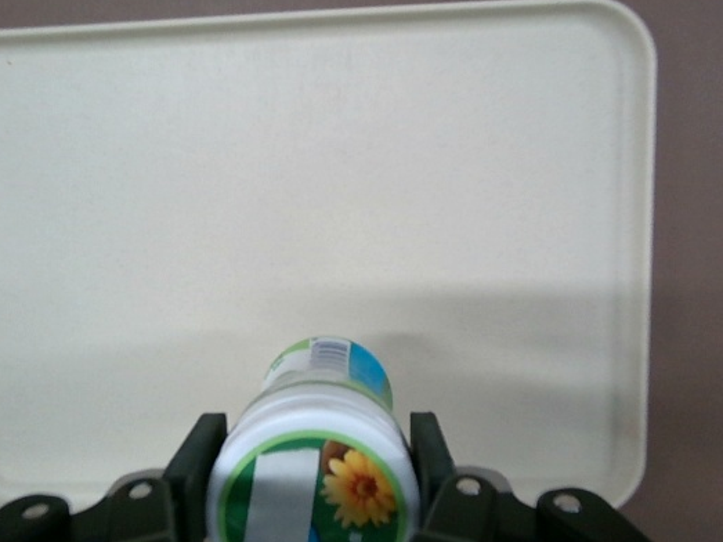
**Question:** How far is the point at [683, 479] located from the cream-beige tray at [320, 166]?
**Answer:** 10.4 inches

**Question:** between the cream-beige tray at [320, 166] and the green gum at [313, 494] which is further from camera
**Answer:** The cream-beige tray

**Question:** Quick check: how far is the point at [169, 372] from the green gum at [313, 494]?
**Answer:** 7.7 inches

**Question:** does the point at [292, 490] sit further than 3 inches away from the lens
Return a boolean.
**Answer:** True

**Question:** What's the range from the camera to the point at [22, 86]?
**Answer:** 10.8 inches

**Question:** Who's farther from the camera here, the point at [266, 505] or the point at [169, 372]?
**Answer:** The point at [169, 372]

**Question:** How far are the point at [22, 86] and the point at [264, 72] from each other?
**Answer:** 5.2 inches

